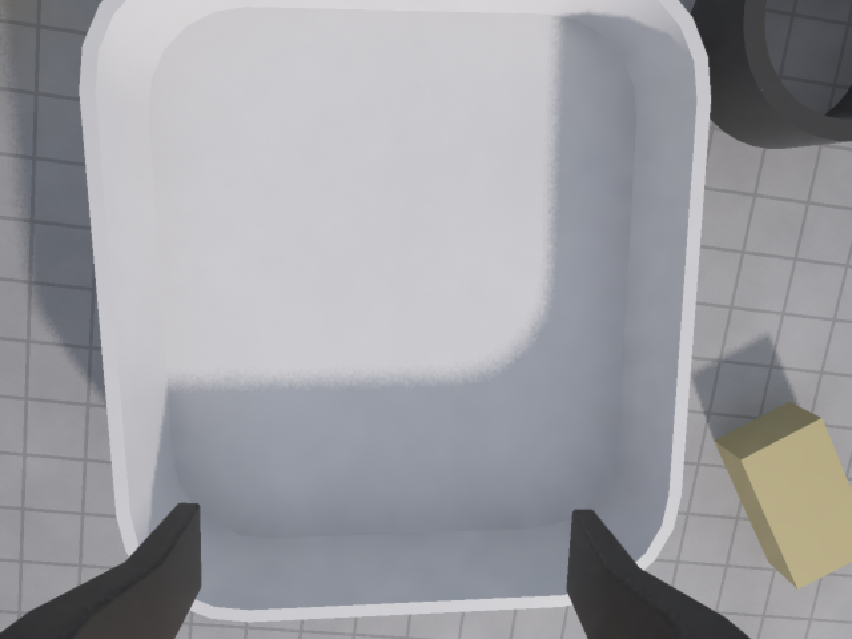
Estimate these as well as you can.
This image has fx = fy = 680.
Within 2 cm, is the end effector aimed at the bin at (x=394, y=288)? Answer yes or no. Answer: no
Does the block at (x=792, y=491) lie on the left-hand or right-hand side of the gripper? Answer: right
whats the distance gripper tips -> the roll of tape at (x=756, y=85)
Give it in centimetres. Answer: around 22.4 cm
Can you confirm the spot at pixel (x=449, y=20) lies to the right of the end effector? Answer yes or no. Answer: yes
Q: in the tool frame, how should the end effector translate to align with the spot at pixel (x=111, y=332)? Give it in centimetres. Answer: left by 10.1 cm, up by 2.9 cm
